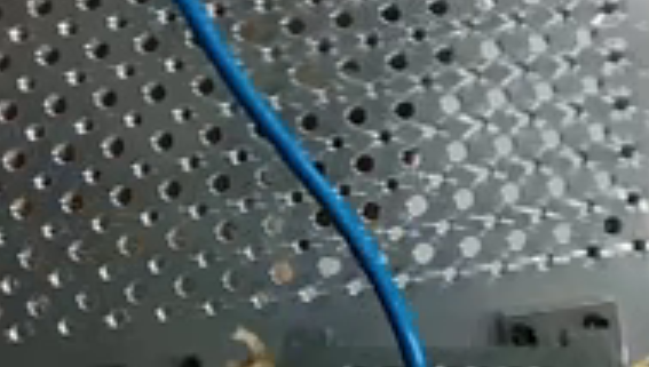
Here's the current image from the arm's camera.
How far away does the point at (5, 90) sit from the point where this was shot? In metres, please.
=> 0.44
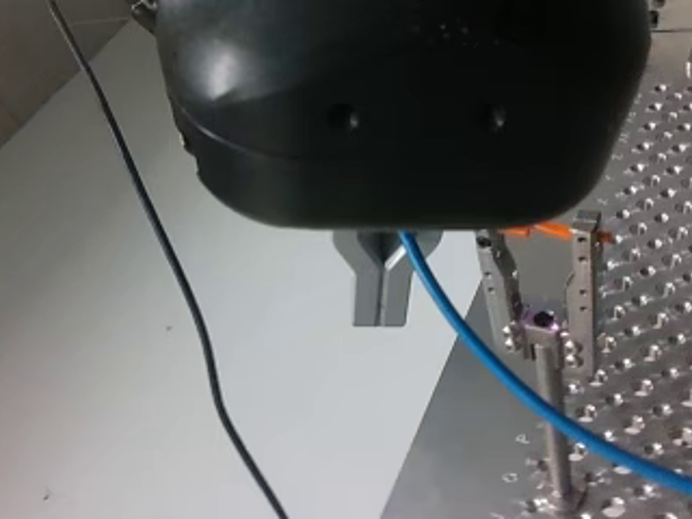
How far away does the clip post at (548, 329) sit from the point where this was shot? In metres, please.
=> 0.20
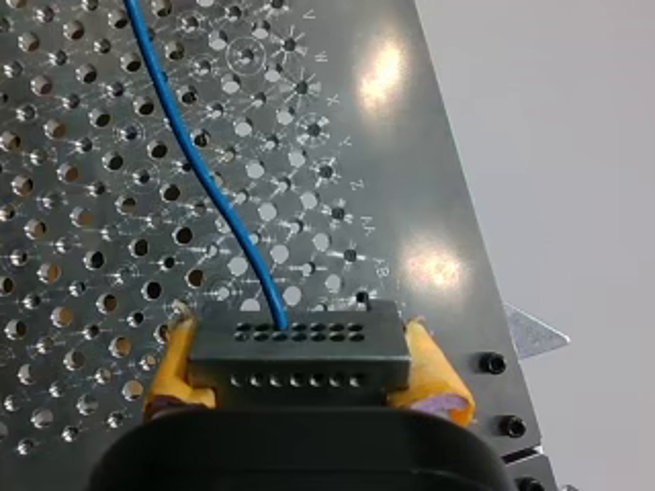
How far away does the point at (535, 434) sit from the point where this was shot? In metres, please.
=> 0.29
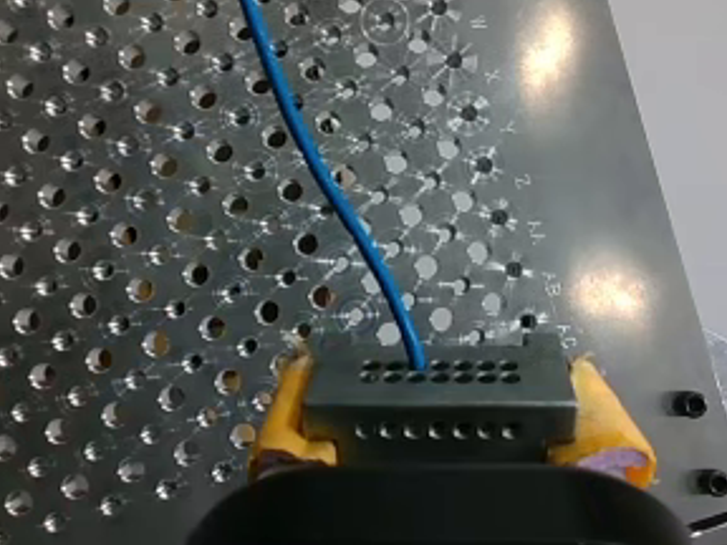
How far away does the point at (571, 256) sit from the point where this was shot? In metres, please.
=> 0.27
